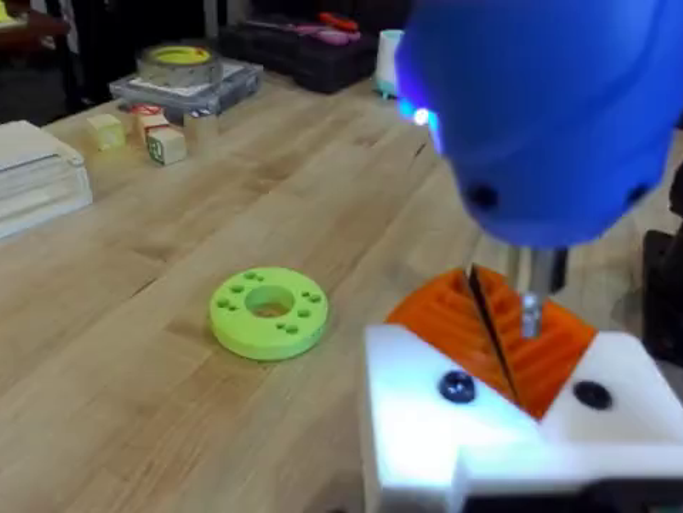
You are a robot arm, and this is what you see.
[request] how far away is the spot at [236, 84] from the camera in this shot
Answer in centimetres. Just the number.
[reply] 74.0
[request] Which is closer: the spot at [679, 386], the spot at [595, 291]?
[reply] spot at [679, 386]
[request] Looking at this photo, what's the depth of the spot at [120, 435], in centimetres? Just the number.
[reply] 31.4
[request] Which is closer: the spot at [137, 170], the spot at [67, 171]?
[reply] spot at [67, 171]
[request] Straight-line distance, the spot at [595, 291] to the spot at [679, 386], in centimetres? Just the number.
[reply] 11.2
